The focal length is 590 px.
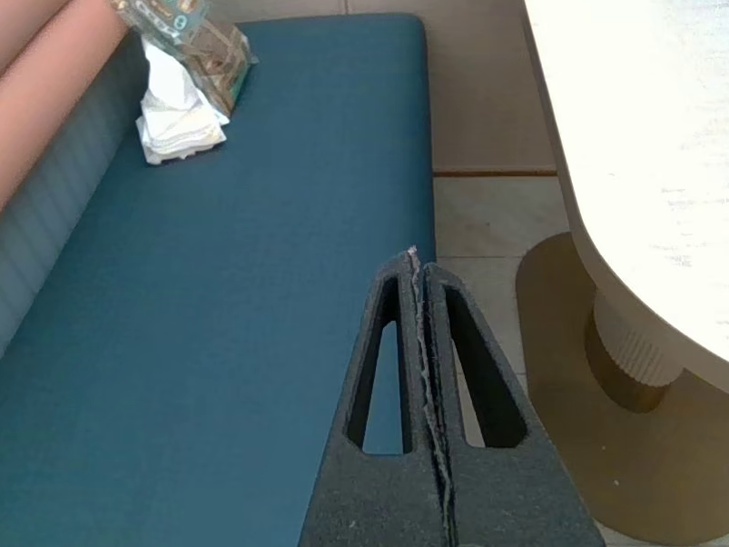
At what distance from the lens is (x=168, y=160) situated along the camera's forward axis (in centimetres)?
100.7

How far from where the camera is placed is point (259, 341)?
0.717m

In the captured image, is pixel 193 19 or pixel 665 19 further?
pixel 193 19

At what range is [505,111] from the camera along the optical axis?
5.344ft

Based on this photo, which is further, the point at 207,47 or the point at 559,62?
the point at 207,47

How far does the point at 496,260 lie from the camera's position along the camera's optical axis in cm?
158.5

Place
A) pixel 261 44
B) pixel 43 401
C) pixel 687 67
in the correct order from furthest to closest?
pixel 261 44 → pixel 43 401 → pixel 687 67

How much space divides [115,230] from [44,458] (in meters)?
0.373

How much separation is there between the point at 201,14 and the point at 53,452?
79.7 centimetres

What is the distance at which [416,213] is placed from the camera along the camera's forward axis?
0.864 metres

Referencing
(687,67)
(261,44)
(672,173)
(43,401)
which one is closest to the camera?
(672,173)

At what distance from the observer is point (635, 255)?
35.3 cm

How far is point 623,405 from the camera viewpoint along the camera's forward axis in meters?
1.185

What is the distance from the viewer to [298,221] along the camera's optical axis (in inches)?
34.22

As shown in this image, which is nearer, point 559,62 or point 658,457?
point 559,62

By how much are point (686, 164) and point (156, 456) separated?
21.86 inches

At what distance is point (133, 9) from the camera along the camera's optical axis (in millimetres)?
961

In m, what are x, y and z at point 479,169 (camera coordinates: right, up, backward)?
(0.344, 0.312, -1.788)

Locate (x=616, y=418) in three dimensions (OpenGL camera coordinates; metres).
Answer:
(0.508, -0.291, -1.183)

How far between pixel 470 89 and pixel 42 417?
1.301 m

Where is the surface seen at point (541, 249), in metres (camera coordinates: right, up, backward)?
(0.451, 0.062, -1.516)

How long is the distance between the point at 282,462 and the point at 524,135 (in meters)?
1.346

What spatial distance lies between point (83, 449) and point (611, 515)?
2.935 ft
